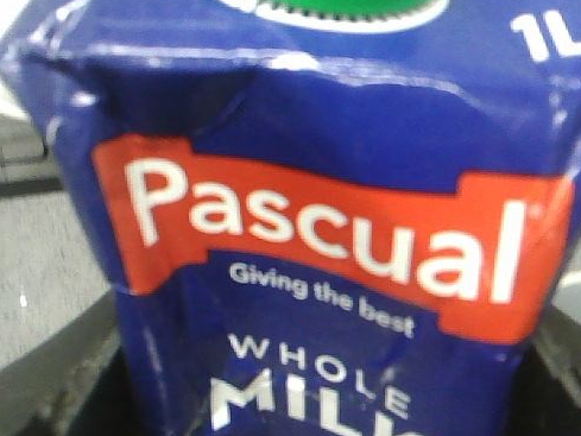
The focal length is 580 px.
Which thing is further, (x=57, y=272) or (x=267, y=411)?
(x=57, y=272)

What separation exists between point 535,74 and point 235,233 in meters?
0.036

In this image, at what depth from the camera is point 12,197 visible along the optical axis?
1.231 ft

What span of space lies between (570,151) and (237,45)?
34 mm

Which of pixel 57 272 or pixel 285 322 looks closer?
pixel 285 322

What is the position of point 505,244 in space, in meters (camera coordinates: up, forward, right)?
(-0.003, 0.061, 0.022)

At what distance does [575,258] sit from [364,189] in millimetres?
324

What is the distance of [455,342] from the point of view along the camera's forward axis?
70 mm

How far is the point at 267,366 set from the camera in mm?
79

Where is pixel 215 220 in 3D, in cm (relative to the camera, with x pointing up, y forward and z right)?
(0.0, 6.6, -0.8)

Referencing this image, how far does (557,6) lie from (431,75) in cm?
2.1

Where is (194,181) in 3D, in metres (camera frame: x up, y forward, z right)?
(0.004, 0.063, -0.010)

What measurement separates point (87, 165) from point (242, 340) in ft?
0.100

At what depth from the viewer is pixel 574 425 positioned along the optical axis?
74 mm

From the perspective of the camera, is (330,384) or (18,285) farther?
(18,285)

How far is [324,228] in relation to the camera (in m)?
0.064

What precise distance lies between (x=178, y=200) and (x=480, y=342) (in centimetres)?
3.9

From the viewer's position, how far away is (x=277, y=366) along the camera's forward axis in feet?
0.259

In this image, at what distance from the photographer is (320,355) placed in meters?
0.076

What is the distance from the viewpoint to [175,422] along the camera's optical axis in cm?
8.6

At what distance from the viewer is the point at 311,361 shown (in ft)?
0.253

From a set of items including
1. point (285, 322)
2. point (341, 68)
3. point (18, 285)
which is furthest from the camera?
point (18, 285)

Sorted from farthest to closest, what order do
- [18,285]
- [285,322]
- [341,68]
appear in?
[18,285]
[285,322]
[341,68]
